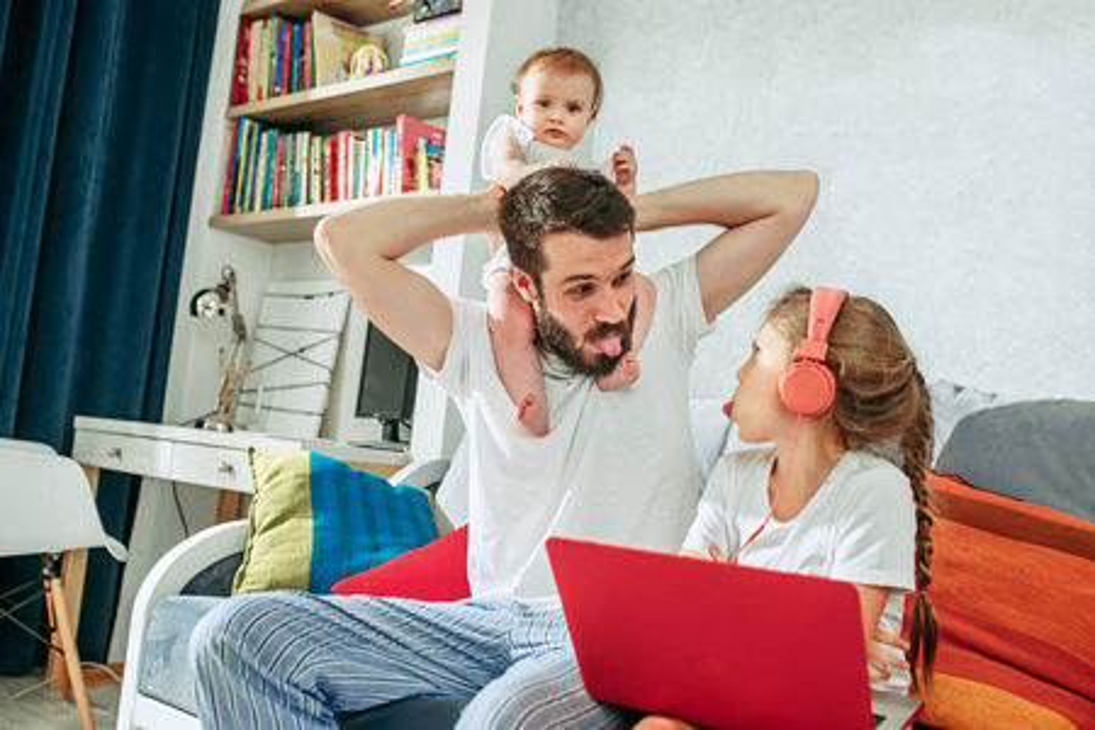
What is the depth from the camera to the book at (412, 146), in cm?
284.2
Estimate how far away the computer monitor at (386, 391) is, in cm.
284.6
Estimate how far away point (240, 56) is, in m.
3.38
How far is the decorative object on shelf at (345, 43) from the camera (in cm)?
319.1
